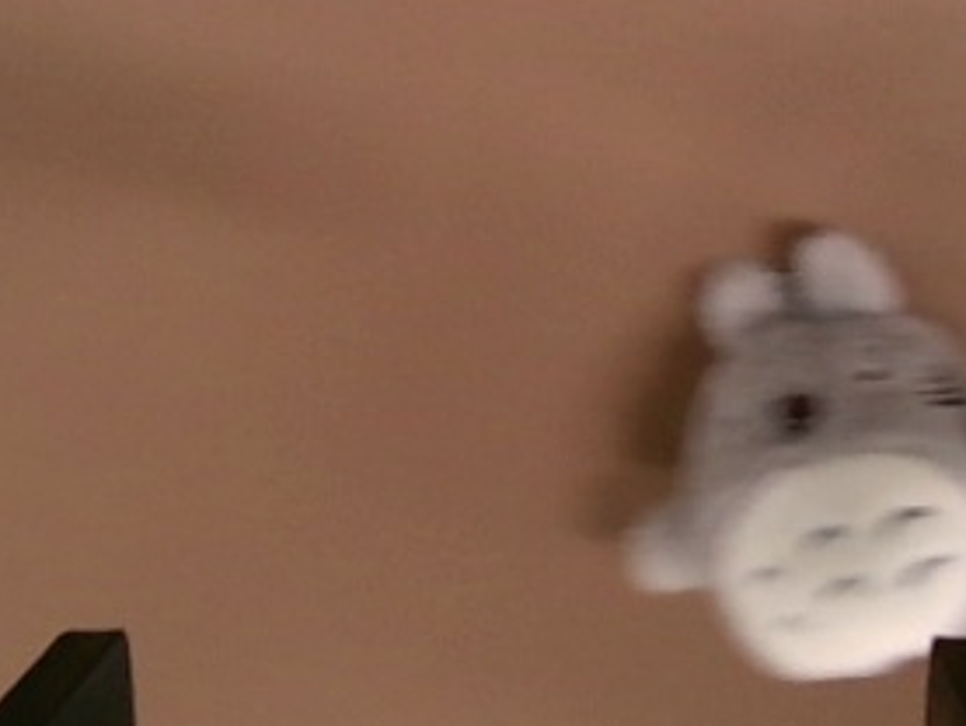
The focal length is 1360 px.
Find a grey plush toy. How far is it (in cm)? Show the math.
Location: (856, 511)
Edges: (729, 634), (935, 330)
Span in pixels = √((935 − 729)² + (634 − 330)²) = 367 px
True span ≈ 9.3 cm
Depth = focal length × true span / span in pixels = 1360 × 9.3 / 367 = 34.5 cm
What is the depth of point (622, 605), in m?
0.389
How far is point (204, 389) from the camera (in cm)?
35.0
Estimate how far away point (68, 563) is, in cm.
36.1
